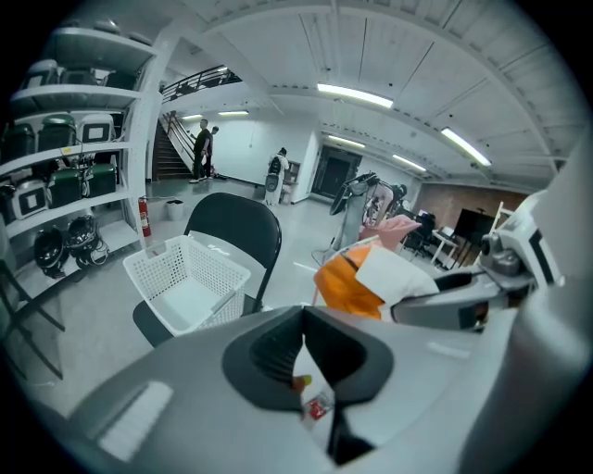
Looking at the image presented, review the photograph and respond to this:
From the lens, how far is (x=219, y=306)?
262mm

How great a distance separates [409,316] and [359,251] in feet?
0.262

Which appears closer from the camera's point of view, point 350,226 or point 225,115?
point 350,226

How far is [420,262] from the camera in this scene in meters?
2.658

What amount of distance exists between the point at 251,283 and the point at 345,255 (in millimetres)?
1165

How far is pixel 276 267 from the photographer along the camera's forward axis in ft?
4.674

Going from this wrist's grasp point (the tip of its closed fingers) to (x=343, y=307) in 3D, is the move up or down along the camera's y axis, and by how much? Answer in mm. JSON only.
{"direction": "down", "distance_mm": 23}

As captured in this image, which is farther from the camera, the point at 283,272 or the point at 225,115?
the point at 225,115

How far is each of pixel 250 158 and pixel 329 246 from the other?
12.706ft

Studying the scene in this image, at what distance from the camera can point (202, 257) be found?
445mm

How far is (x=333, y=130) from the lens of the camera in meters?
3.869

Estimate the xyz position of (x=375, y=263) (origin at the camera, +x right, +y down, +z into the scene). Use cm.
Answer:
(6.4, 2.3, 11.1)

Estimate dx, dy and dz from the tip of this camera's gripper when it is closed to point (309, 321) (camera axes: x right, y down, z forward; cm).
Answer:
(-0.1, 0.9, -1.6)

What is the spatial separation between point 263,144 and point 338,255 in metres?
4.816

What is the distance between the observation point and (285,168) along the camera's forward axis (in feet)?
10.485

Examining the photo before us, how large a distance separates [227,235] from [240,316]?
30.4 cm

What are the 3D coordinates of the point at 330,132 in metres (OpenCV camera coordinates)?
(0.976, -3.490, 3.986)

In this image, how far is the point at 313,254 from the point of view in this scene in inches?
73.12

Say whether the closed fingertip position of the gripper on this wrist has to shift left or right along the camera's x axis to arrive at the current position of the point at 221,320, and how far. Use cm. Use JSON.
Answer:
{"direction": "left", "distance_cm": 22.4}

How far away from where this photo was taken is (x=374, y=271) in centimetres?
11.0

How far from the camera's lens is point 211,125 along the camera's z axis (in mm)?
3749

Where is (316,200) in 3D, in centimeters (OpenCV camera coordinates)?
(63.1, -150.6, 562.3)

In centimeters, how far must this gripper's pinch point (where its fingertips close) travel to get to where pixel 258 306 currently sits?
39.6

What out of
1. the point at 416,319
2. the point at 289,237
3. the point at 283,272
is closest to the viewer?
the point at 416,319

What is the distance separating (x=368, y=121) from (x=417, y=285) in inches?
173.06

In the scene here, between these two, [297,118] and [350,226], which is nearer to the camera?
[350,226]

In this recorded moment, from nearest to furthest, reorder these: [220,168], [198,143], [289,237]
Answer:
[289,237] → [198,143] → [220,168]
